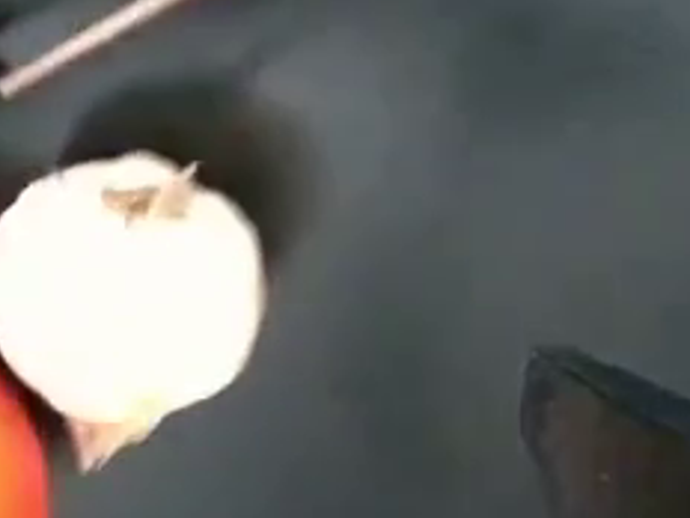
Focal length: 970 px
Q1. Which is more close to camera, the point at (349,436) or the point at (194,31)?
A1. Out of the point at (349,436) and the point at (194,31), closest to the camera is the point at (194,31).

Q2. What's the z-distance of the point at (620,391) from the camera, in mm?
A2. In camera coordinates, the point at (620,391) has a depth of 99 mm.

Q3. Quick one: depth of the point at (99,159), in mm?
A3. From where the picture was taken, the point at (99,159) is about 172 mm away.

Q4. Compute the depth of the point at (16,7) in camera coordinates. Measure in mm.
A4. Along the camera's viewing axis, the point at (16,7) is 153 mm out.

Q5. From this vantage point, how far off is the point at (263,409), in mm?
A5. From the lens, the point at (263,409) is about 193 mm away.

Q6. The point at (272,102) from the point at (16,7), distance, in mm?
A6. The vector from the point at (272,102) to the point at (16,7) has a length of 46 mm.

